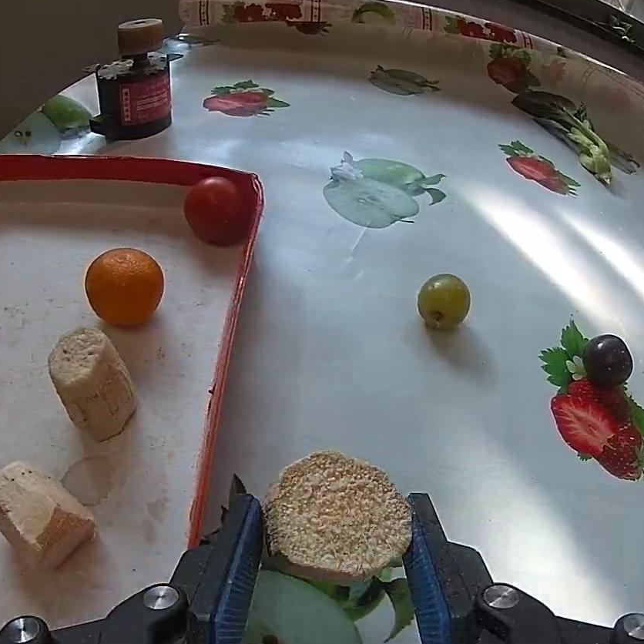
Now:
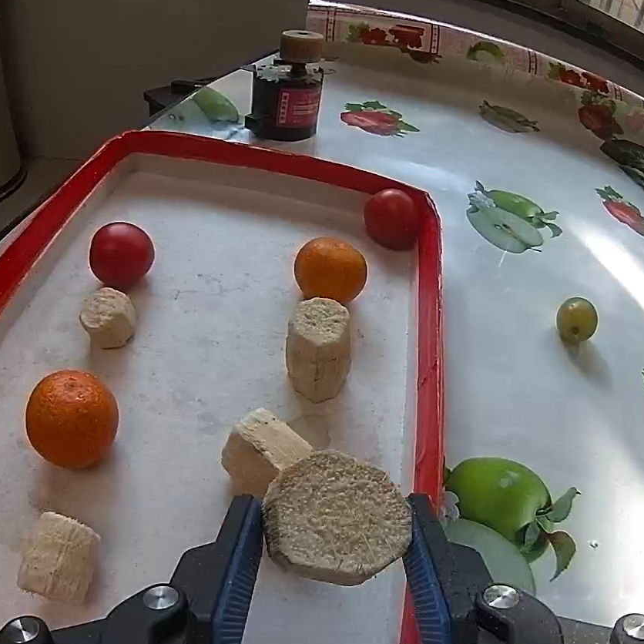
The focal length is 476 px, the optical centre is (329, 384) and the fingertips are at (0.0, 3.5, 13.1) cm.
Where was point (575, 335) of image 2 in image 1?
[437, 321]
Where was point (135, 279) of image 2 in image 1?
out of view
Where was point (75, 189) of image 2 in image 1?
out of view
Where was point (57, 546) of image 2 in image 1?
out of view
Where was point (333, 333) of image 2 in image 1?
[84, 369]
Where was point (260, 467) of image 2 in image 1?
[10, 528]
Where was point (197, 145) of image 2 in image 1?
[23, 164]
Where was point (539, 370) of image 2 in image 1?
[390, 371]
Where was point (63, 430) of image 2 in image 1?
out of view
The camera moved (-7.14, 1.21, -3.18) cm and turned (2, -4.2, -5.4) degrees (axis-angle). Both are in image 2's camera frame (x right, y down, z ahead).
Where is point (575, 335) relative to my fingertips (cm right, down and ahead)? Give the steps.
Match in image 1: (437, 321)
Lens distortion: too large to triangulate
Depth by eye ≈ 24.7 cm
Right of the camera ≈ 14.2 cm
Down from the camera ≈ -2.8 cm
From the fingertips = (right, down, depth) - fingertips = (14.2, -2.8, 24.7) - (0.0, 3.5, 13.1) = (14.2, -6.3, 11.6) cm
Between the fingers? no
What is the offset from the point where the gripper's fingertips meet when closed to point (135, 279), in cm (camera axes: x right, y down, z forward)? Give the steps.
Match in image 1: out of view, so can't triangulate
Depth by eye ≈ 21.4 cm
Right of the camera ≈ -9.4 cm
Down from the camera ≈ -5.1 cm
From the fingertips = (right, down, depth) - fingertips = (-9.4, -5.1, 21.4) - (0.0, 3.5, 13.1) = (-9.4, -8.6, 8.3) cm
Between the fingers? no
